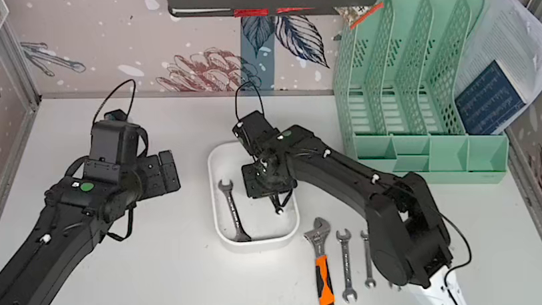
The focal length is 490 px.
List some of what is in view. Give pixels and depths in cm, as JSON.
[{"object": "orange handled adjustable wrench", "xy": [322, 269], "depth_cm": 92.3}, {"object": "green plastic file organizer", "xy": [401, 117], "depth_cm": 118.2}, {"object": "dark blue notebook", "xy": [490, 99], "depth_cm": 104.2}, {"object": "white paper documents", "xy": [505, 30], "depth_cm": 100.5}]
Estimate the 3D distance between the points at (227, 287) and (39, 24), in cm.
73.1
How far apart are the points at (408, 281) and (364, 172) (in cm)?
15.3
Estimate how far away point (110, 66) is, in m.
1.228
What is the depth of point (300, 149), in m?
0.763
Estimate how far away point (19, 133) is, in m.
1.225
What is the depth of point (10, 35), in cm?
112.4
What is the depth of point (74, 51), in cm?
119.5
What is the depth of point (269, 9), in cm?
93.7
